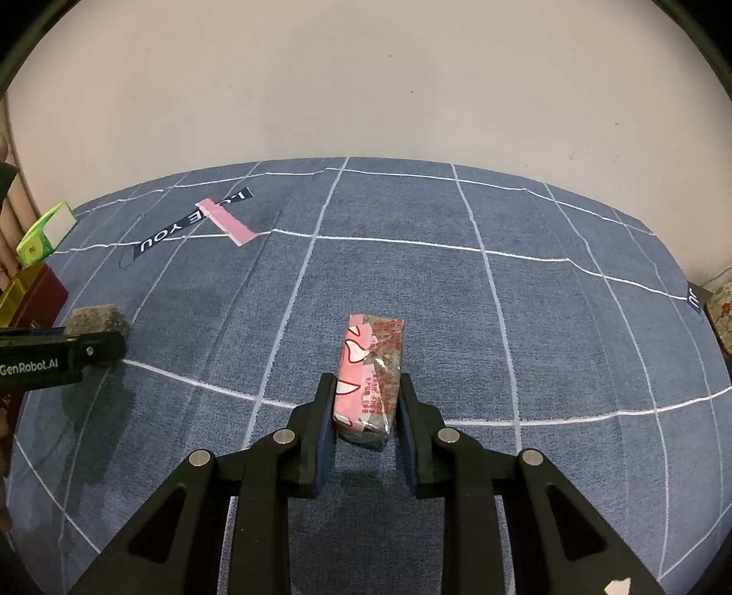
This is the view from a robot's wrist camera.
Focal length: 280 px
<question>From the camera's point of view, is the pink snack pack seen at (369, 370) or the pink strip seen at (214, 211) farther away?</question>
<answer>The pink strip.</answer>
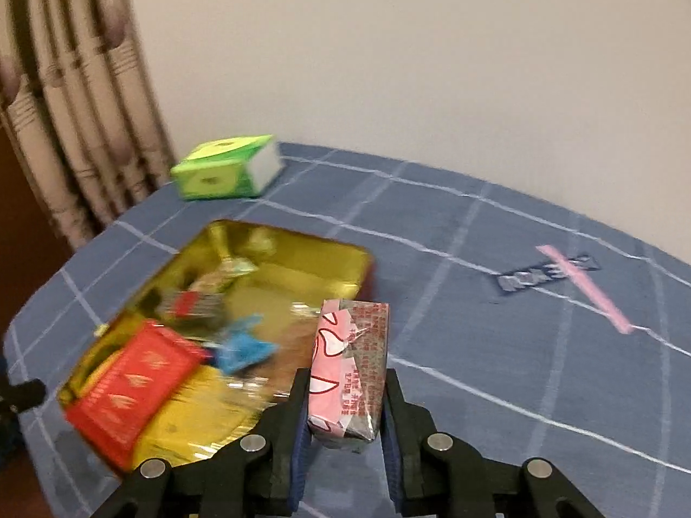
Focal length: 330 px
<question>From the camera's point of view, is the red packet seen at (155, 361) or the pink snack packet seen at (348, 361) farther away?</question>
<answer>The red packet.</answer>
